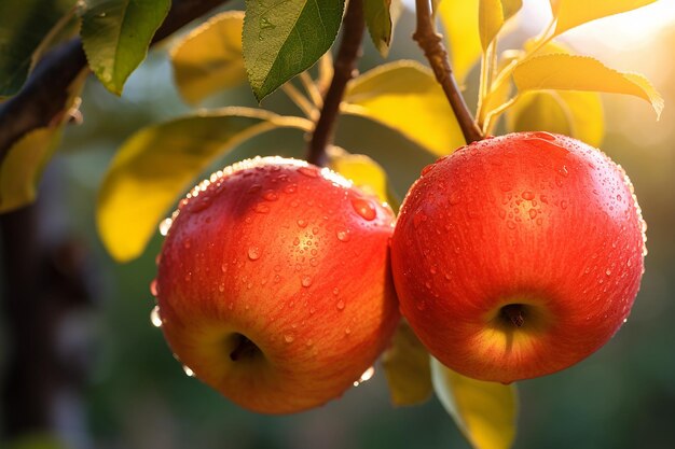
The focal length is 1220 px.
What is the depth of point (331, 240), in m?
0.358
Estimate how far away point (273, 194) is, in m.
0.366
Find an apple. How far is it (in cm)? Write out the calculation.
Location: (519, 255)
Endpoints: (415, 331), (624, 176)
Size in the image = √((624 − 415)² + (331 − 176)²) = 260 px
Actual size ≈ 7.2 cm
Depth = focal length × actual size / size in the image = 1220 × 7.2 / 260 = 33.8 cm
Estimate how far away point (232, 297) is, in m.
0.351
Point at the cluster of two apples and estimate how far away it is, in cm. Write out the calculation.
Location: (445, 257)
Endpoints: (161, 300), (639, 236)
Size in the image = √((639 − 161)² + (300 − 236)²) = 482 px
Actual size ≈ 13.8 cm
Depth = focal length × actual size / size in the image = 1220 × 13.8 / 482 = 34.9 cm
